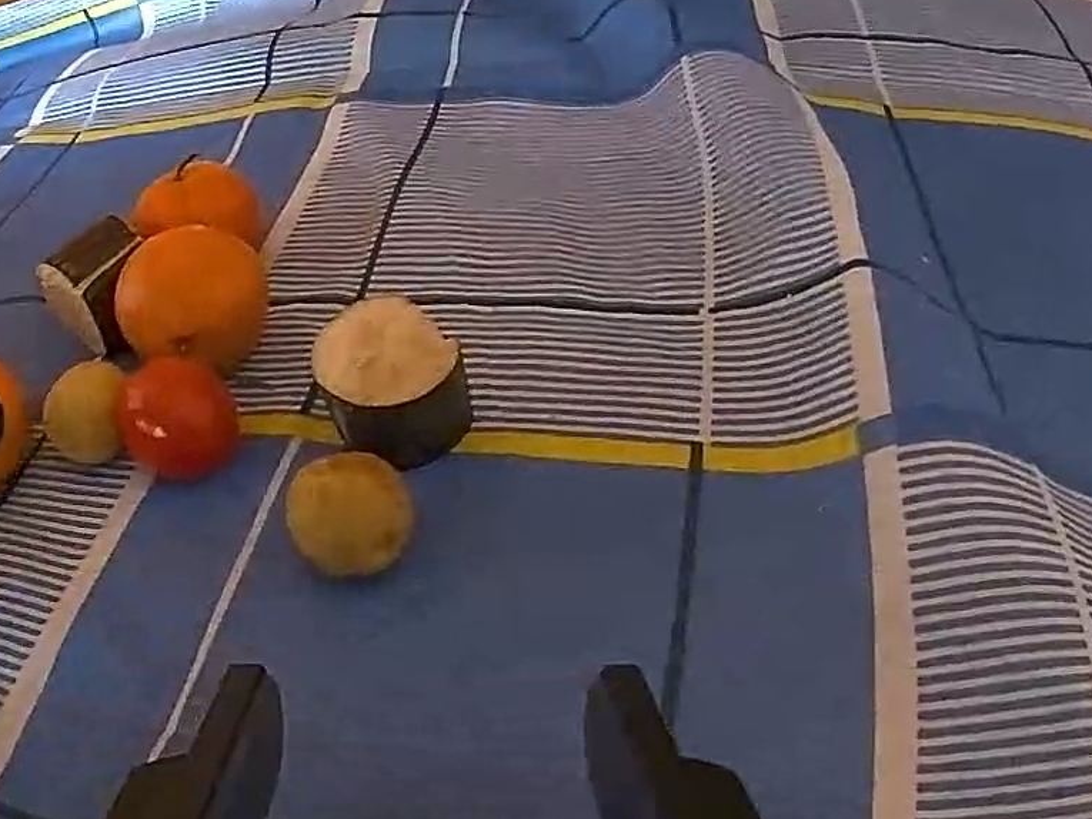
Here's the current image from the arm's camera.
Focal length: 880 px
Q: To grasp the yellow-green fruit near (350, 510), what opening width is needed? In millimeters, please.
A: 25 mm.
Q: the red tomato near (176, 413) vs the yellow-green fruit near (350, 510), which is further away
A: The red tomato.
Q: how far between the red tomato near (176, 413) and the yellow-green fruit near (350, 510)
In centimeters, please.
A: 5.5 cm.
